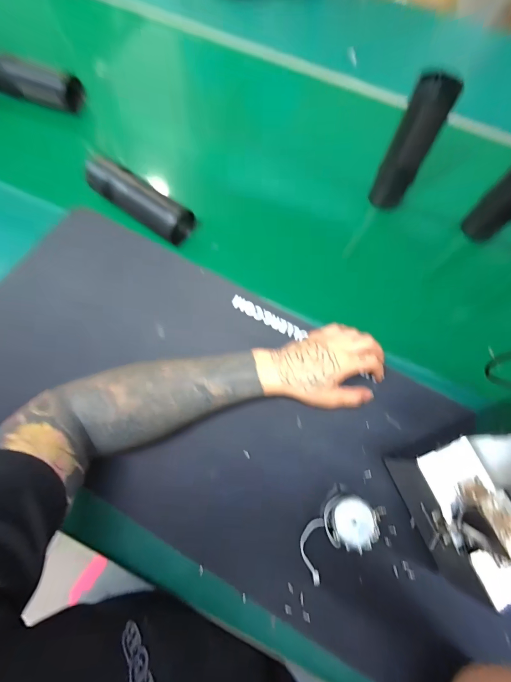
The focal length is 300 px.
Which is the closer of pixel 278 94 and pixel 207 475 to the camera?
pixel 207 475

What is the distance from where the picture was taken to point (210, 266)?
4.484 feet

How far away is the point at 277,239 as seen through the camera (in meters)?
1.21

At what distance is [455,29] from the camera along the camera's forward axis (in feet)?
2.61

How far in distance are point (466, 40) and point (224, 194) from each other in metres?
0.82

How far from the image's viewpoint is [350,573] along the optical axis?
318 mm

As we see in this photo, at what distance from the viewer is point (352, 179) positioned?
1.00 m

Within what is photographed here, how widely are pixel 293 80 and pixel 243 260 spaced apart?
61.9 centimetres

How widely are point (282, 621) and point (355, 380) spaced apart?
0.27m

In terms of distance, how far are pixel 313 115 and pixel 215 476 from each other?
3.536 ft

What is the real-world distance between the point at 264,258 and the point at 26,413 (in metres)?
1.10

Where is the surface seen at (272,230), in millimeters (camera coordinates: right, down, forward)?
(66, -439, 1212)

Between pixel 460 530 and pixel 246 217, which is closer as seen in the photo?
pixel 460 530

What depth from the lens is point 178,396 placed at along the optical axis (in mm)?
316

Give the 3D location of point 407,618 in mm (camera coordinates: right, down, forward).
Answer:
(154, 281, 308)

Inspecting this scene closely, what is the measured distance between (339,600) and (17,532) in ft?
0.99

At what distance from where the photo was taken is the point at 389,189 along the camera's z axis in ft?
1.56

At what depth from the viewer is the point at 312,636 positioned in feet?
0.99

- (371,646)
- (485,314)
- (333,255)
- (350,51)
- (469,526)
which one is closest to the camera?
(469,526)

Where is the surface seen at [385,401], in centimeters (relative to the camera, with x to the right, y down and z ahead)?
(16.4, 7.6, 38.3)

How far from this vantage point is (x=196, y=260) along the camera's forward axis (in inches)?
54.02

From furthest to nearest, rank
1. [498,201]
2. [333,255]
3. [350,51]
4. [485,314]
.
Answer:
[333,255], [350,51], [485,314], [498,201]

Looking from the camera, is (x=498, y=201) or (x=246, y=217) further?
(x=246, y=217)
